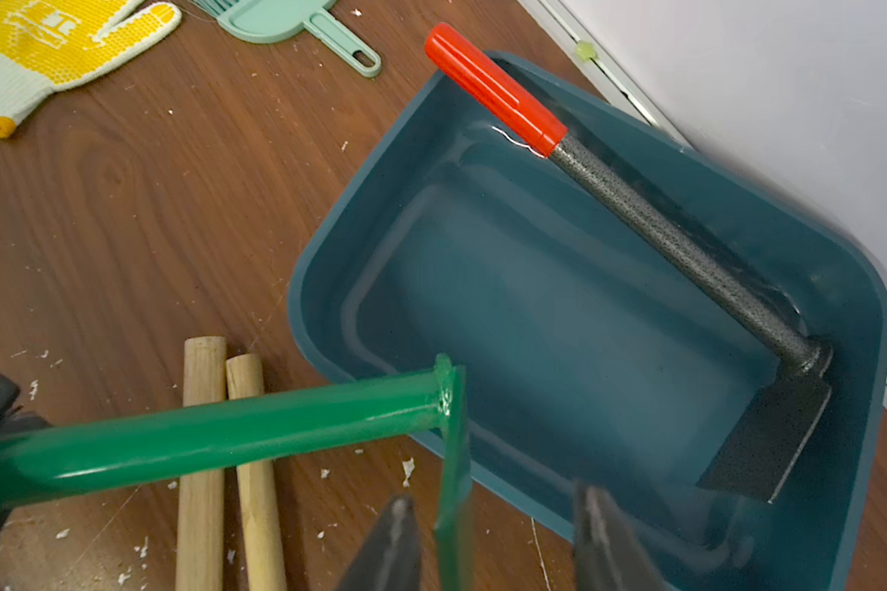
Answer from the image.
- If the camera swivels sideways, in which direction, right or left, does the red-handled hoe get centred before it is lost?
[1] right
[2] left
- 1
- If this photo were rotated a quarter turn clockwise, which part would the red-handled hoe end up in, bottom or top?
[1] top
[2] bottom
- 2
